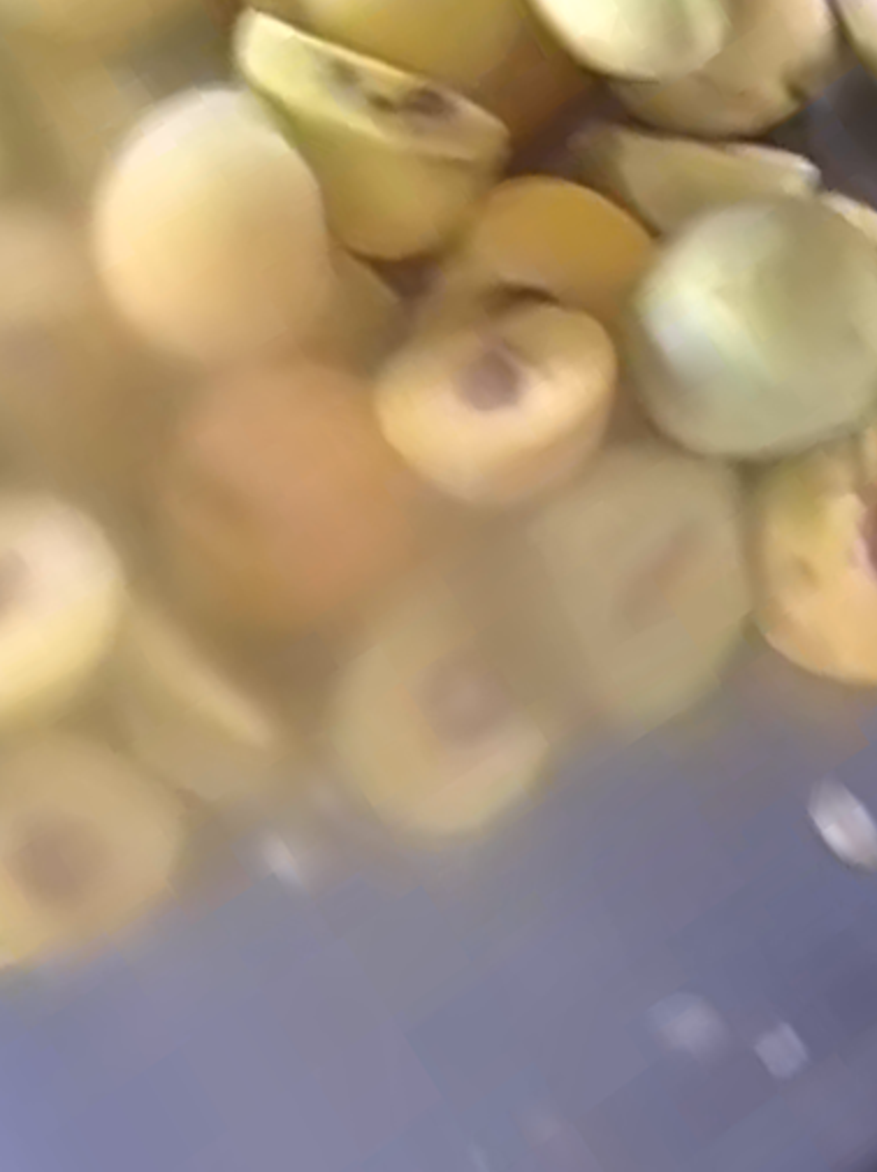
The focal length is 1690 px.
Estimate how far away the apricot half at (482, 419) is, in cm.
42.4
